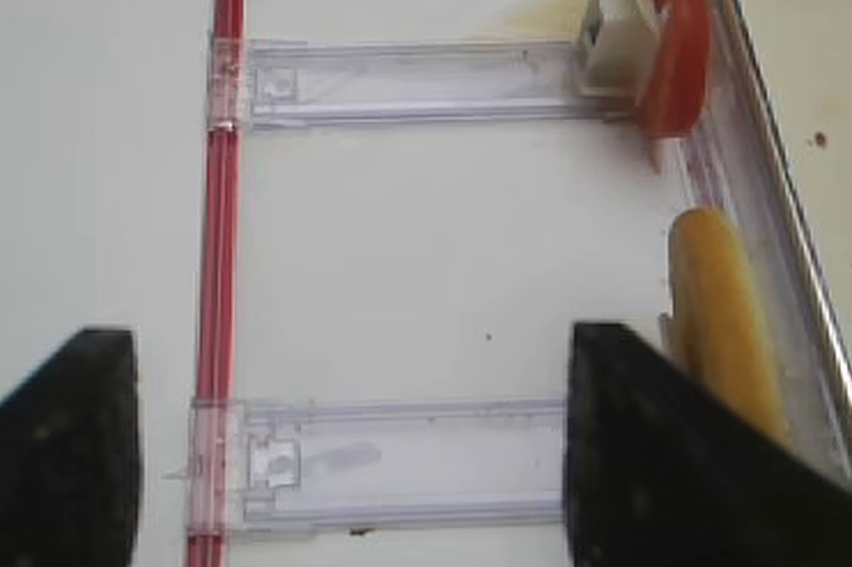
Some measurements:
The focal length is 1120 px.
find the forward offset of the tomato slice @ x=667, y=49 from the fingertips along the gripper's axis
23.9 centimeters in the pointing direction.
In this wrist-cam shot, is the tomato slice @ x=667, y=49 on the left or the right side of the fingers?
Right, I think.
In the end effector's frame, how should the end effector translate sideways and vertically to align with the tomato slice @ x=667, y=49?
It's 10.3 centimeters right and 3.2 centimeters down.
